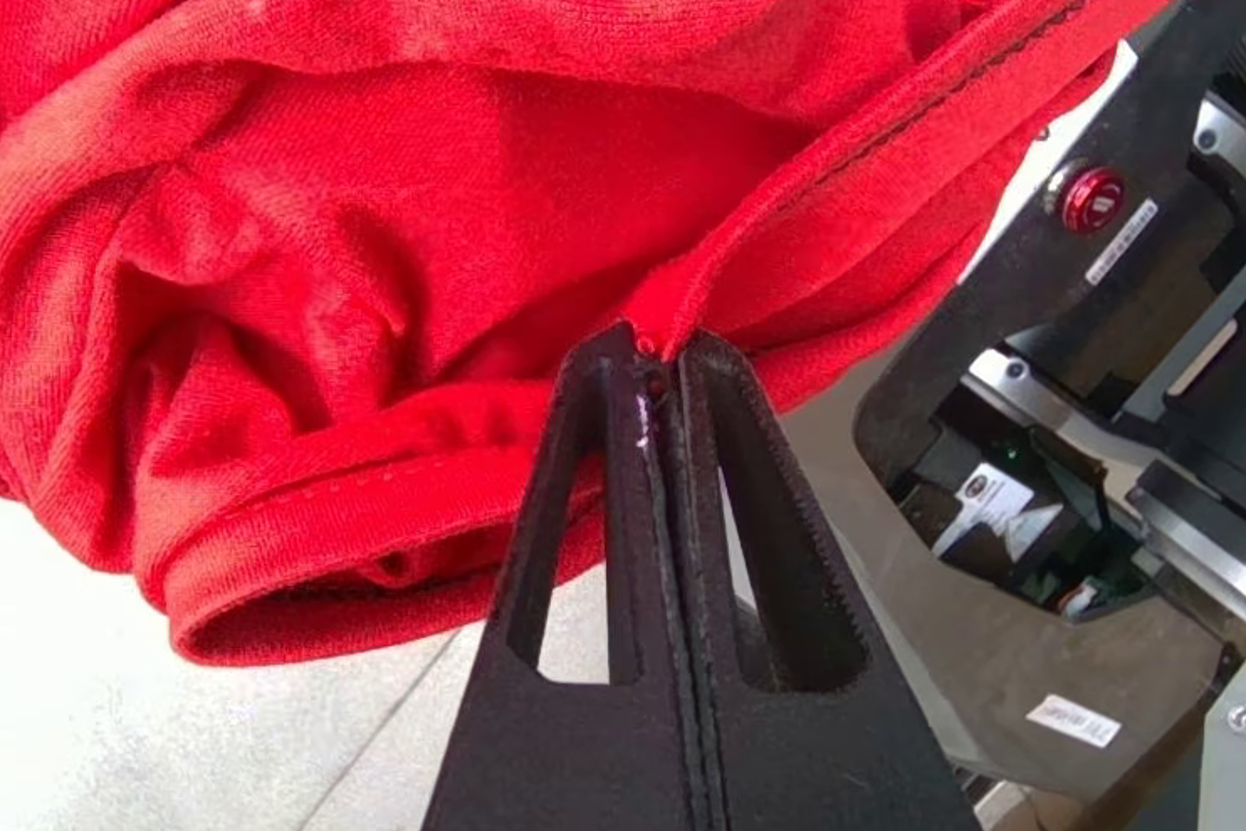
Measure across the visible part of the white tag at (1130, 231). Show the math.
Real span ~ 4.1 cm
Edge pixels: (1089, 280), (1156, 201)
Span in the image = sqrt((1156 - 1089)**2 + (280 - 201)**2) = 104 px
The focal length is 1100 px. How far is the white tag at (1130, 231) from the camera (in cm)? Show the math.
Distance = focal length * real span / span in the image = 1100 * 4.1 / 104 = 43.4 cm
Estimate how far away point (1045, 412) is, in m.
0.546
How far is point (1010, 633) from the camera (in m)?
0.573
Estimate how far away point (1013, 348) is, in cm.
52.2
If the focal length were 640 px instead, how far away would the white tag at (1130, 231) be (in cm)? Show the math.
Distance = focal length * real span / span in the image = 640 * 4.1 / 104 = 25.2 cm
